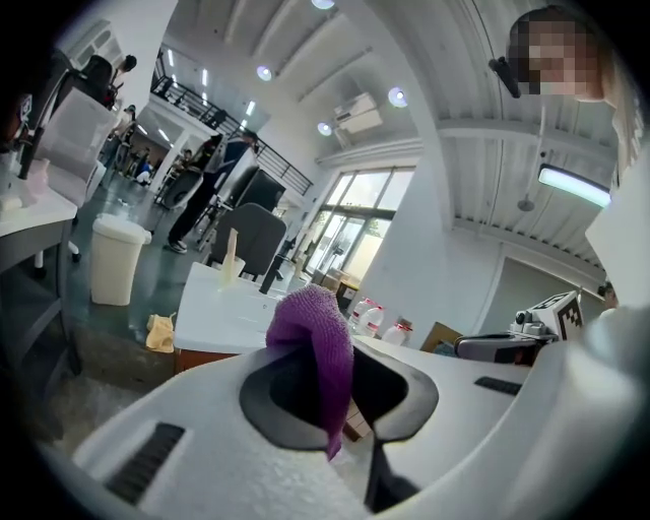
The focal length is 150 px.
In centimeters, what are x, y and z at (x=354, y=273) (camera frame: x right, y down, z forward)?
(63.6, 33.5, 394.0)

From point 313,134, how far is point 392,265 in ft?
21.14

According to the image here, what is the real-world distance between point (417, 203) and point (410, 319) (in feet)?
8.45

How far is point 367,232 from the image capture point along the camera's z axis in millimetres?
4188

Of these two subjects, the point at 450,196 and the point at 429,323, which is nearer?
the point at 450,196

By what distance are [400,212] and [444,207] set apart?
1404 mm

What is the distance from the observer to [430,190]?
310.0 centimetres

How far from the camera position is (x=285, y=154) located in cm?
551.0

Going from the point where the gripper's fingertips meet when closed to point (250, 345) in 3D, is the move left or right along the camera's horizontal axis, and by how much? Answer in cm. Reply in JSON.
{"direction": "left", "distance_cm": 19.5}

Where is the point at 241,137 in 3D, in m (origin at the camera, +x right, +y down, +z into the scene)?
(-0.992, -1.376, 1.309)

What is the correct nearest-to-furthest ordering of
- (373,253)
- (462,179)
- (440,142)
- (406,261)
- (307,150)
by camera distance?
(440,142)
(462,179)
(406,261)
(373,253)
(307,150)

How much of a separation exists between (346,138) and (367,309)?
20.094 feet

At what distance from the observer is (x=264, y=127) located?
452.8 cm

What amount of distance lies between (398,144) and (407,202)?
1930 millimetres

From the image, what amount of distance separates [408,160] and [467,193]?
2794 millimetres

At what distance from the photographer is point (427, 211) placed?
3.02 metres

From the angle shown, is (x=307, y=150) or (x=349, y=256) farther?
(x=307, y=150)

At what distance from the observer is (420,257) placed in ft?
9.26

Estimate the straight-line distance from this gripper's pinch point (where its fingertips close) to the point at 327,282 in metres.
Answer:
3.30

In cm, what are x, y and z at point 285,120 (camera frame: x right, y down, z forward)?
(-176.8, -560.6, 477.3)

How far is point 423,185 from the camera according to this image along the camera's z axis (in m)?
3.26

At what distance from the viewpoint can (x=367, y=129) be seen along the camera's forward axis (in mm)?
4319

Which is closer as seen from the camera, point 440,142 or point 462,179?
point 440,142

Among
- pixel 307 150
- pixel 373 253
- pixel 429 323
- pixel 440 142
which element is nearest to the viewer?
pixel 440 142

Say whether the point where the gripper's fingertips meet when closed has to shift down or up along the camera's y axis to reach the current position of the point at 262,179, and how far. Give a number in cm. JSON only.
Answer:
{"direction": "up", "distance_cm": 87.7}

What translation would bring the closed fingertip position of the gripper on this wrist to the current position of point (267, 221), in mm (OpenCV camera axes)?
(-393, -293, 787)

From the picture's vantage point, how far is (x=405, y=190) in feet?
11.70
